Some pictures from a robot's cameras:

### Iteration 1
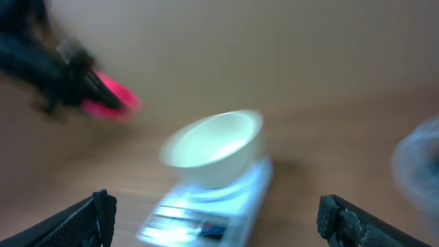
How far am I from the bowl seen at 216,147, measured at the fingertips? 34.9 cm

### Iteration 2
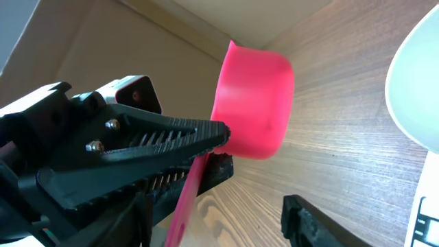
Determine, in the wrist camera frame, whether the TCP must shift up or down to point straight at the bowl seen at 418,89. up
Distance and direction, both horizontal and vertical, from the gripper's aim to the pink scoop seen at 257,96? right 2.1 cm, then up 3.5 cm

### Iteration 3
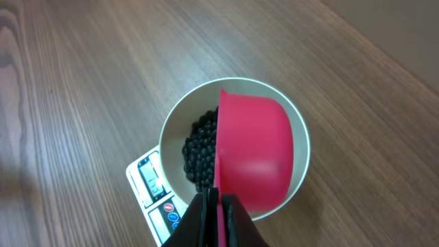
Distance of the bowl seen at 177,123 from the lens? 28.5 cm

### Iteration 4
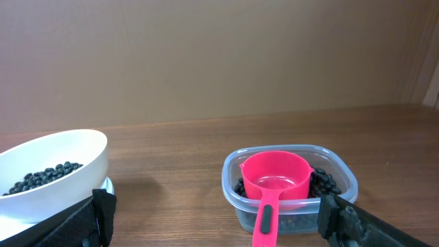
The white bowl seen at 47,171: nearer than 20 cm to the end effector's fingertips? no
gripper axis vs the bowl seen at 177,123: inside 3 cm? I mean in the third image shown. no
